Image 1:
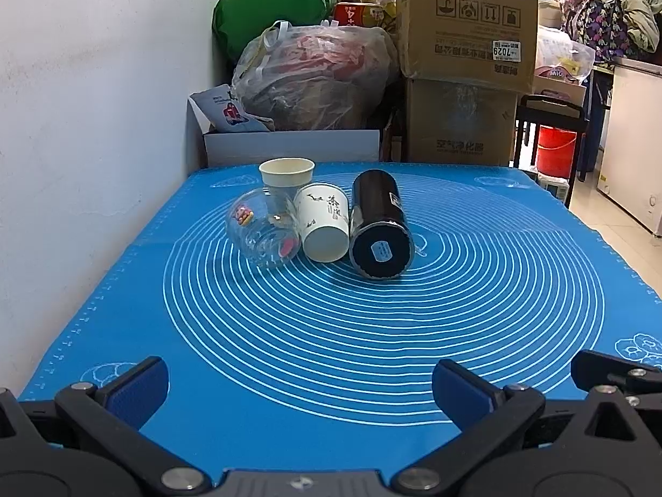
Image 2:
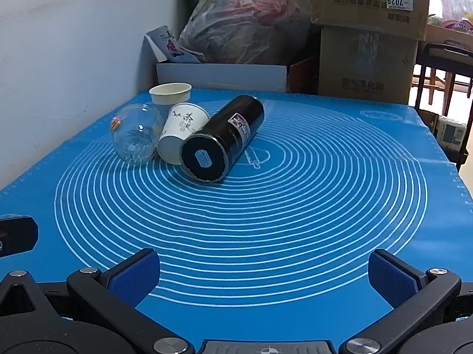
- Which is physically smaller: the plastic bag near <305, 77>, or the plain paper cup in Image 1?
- the plain paper cup
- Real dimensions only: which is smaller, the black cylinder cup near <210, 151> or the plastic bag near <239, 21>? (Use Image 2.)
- the black cylinder cup
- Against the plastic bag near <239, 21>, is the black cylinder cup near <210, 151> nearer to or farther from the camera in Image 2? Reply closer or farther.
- closer
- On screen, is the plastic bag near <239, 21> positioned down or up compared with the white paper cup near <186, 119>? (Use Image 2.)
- up
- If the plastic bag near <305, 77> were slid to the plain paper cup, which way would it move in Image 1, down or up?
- down
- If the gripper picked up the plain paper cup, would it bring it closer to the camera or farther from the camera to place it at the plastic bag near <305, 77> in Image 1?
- farther
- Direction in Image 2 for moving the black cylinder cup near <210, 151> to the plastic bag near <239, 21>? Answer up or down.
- up
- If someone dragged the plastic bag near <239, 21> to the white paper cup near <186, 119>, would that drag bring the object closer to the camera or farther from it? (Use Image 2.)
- closer
